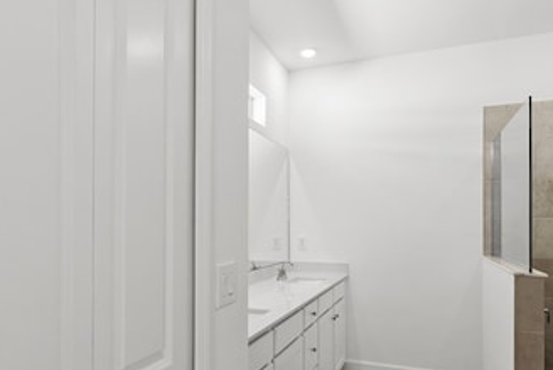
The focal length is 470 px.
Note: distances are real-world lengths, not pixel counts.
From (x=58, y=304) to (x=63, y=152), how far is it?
25cm

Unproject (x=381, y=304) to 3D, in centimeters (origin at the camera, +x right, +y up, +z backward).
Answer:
(88, -104, -399)

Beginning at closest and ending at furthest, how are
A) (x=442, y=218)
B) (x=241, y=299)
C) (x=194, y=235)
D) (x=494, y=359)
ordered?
(x=194, y=235) < (x=241, y=299) < (x=494, y=359) < (x=442, y=218)

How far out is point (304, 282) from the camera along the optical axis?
360 centimetres

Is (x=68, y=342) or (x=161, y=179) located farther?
(x=161, y=179)

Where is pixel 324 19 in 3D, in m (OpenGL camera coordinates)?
(0.32, 1.14, -3.47)

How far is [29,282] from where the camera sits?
659 mm

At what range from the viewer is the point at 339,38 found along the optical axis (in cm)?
380

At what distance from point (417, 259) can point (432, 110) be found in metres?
1.22

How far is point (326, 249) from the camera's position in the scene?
4.18 meters

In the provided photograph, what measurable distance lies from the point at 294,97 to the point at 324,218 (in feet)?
3.78

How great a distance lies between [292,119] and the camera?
14.4 feet

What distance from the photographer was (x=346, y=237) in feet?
13.6

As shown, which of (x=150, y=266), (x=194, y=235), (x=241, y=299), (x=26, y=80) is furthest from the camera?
(x=241, y=299)

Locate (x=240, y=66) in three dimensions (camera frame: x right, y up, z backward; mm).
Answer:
(-112, 336, -1392)

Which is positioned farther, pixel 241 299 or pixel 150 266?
pixel 241 299

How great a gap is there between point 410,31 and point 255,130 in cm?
139

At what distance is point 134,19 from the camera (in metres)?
0.96

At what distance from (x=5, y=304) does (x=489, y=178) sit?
12.2ft

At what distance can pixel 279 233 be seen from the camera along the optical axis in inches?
154

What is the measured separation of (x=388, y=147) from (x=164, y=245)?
3327 mm

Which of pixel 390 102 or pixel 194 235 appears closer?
pixel 194 235

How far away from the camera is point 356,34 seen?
376cm
